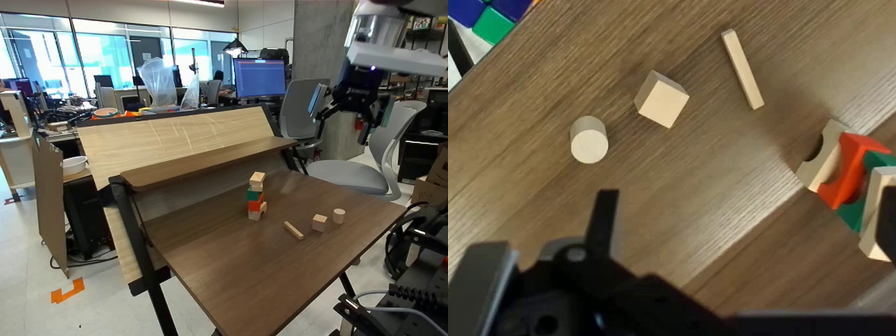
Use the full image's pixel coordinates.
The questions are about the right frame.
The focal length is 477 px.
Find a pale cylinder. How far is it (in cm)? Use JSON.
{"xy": [590, 140], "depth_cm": 36.8}
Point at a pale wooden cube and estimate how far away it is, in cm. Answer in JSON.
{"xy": [663, 100], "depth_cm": 36.8}
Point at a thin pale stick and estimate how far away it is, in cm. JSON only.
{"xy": [743, 70], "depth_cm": 38.8}
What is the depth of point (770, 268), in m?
0.499
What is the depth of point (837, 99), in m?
0.425
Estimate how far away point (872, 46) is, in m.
0.408
